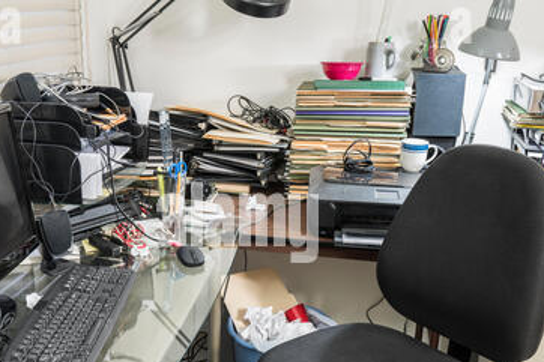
I'd like to know which is nearer the camera: the black keyboard or the black printer. That's the black keyboard.
How far are the black printer @ (356,205) and the black keyboard @ (71,323) from each other? A rough figure will do. Around 0.8 m.
